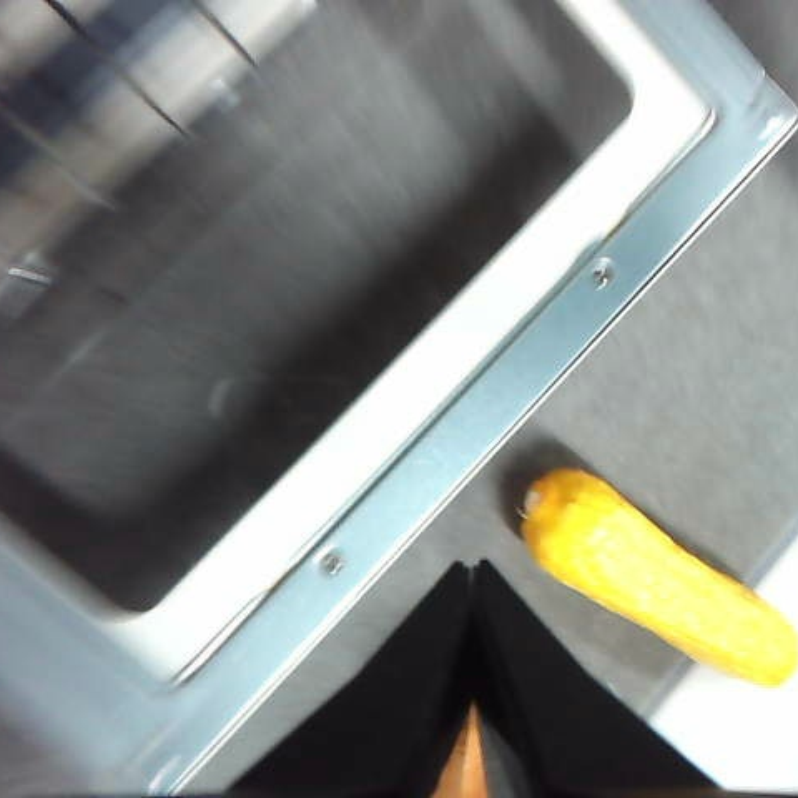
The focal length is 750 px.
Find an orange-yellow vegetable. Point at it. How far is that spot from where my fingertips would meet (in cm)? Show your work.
Where the fingertips would meet: at (479, 581), depth ≈ 12.3 cm
Orange-yellow vegetable: at (587, 536), depth ≈ 26.5 cm
Ahead = object depth − fingertip depth = 26.5 − 12.3 = 14.2 cm
Right of the fingertips ≈ 3.9 cm
Down from the fingertips ≈ 1.8 cm
Straight-line distance = √(ahead² + right² + down²) = √(14.2² + 3.9² + 1.8²) = 14.8 cm
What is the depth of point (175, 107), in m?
0.248
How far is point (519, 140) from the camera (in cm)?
28.2
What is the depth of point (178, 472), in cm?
25.6
